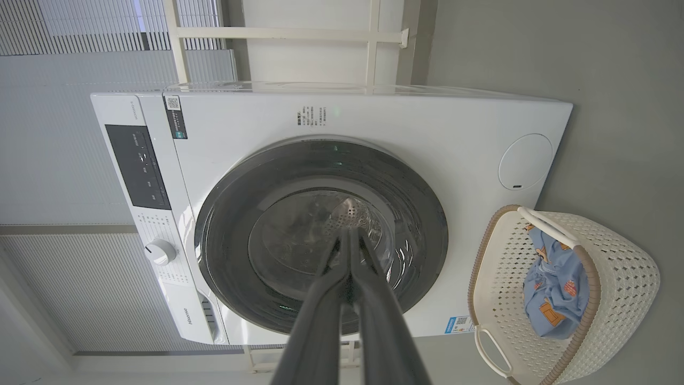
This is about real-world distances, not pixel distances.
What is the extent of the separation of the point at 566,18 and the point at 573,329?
55.5 centimetres

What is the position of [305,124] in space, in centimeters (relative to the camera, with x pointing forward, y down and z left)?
(40.9, -10.4, 5.4)

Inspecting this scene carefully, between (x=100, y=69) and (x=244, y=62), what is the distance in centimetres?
67.2

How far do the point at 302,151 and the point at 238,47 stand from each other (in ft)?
3.098

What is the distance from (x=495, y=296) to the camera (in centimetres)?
54.1

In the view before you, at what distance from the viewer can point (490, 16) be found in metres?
0.682

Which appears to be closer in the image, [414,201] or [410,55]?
[414,201]

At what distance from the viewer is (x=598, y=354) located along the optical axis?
0.339 meters

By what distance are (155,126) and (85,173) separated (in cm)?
133.8

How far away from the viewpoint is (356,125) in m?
0.416

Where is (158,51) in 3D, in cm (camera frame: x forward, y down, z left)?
(112.0, -61.2, 79.1)

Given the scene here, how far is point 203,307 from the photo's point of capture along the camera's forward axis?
578 millimetres

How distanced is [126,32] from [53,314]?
6.021ft

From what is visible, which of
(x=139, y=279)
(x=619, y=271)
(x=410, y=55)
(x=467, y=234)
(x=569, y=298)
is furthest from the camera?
(x=139, y=279)

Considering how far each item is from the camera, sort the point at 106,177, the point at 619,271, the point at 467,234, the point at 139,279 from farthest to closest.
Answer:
the point at 139,279, the point at 106,177, the point at 467,234, the point at 619,271

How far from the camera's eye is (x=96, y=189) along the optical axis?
4.364 feet

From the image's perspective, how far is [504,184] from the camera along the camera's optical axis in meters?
0.487

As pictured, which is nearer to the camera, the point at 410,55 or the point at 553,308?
the point at 553,308

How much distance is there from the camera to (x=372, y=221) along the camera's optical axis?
1.740 ft

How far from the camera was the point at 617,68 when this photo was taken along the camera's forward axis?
0.375 metres

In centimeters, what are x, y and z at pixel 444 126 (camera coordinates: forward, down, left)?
(42.8, -10.6, -16.8)

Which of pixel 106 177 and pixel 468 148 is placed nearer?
pixel 468 148

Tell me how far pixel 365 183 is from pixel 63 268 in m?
2.014
